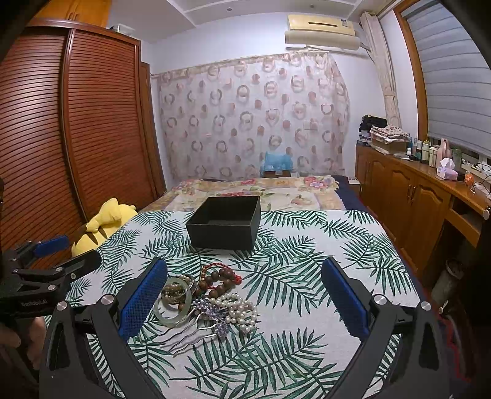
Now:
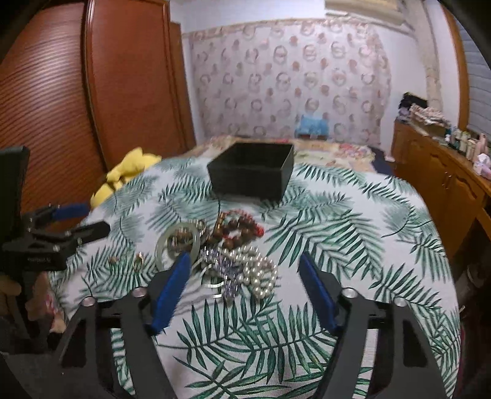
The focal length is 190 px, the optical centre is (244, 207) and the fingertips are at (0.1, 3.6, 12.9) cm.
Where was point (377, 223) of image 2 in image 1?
[338, 257]
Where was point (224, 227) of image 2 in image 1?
[208, 279]
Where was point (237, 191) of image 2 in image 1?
[213, 245]
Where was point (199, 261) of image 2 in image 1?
[193, 310]
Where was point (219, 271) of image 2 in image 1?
[210, 315]
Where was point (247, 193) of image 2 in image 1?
[222, 247]
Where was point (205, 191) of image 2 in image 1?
[185, 246]
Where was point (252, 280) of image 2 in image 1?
[238, 320]
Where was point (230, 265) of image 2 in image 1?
[218, 310]
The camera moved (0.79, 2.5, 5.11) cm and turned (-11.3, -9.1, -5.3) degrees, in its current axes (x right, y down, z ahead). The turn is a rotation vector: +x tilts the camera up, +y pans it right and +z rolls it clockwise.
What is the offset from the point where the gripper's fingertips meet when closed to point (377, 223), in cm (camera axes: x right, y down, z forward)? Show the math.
In image 1: (338, 257)
Lens distortion: too large to triangulate
Estimated depth ≈ 22.8 cm
Right of the camera ≈ 19.7 cm
Down from the camera ≈ 2.4 cm
From the fingertips = (right, down, depth) − fingertips = (19.7, 2.4, 22.8) − (0.1, 3.6, 12.9) = (19.6, -1.2, 9.9) cm
Would the fingertips close on that exact spot? no
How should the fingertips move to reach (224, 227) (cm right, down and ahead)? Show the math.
In image 1: (208, 279)
Lens distortion: too large to triangulate
Estimated depth ≈ 25.0 cm
Right of the camera ≈ -2.7 cm
Down from the camera ≈ 2.8 cm
From the fingertips = (right, down, depth) − fingertips = (-2.7, 2.8, 25.0) − (0.1, 3.6, 12.9) = (-2.8, -0.8, 12.1) cm
Would the fingertips close on that exact spot? no
